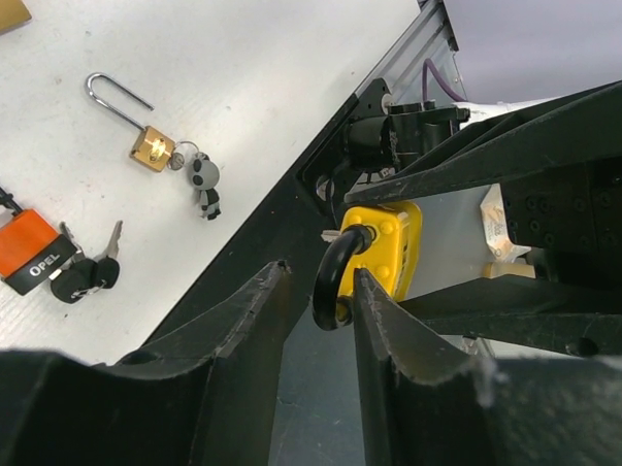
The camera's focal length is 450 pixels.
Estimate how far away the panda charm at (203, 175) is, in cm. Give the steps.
Real span ~ 5.6 cm
Endpoints: (203, 153), (204, 216)
Span in the image = sqrt((204 - 203)**2 + (216 - 153)**2) = 63 px
Depth = focal length * real span / span in the image = 450 * 5.6 / 63 = 40.0 cm
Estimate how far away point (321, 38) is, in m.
0.509
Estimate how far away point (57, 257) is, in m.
0.306
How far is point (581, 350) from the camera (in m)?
0.152
